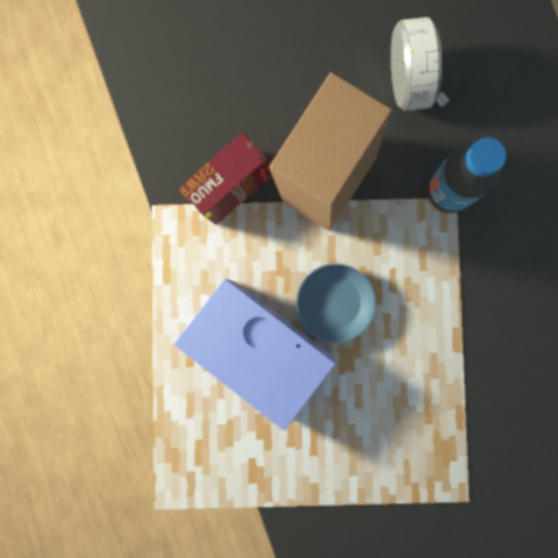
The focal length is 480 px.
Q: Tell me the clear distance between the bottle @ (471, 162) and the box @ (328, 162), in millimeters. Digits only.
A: 64
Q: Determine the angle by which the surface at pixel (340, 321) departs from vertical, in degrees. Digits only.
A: 89
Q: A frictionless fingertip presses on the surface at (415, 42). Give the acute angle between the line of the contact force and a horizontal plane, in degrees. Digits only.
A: 88
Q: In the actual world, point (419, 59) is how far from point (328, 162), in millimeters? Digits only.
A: 155
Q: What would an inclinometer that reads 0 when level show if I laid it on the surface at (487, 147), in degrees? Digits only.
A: 0
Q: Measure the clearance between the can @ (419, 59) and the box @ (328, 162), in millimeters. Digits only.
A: 52
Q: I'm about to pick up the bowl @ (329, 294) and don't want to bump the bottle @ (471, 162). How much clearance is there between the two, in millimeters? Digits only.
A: 110
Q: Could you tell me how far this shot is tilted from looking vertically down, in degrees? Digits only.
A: 6
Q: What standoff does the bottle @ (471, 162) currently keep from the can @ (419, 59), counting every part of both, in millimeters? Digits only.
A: 59
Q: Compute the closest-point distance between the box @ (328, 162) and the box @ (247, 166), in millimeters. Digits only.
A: 27
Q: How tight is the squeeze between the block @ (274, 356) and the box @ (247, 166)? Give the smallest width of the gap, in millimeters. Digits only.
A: 65
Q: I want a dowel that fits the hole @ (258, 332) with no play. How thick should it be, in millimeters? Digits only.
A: 31
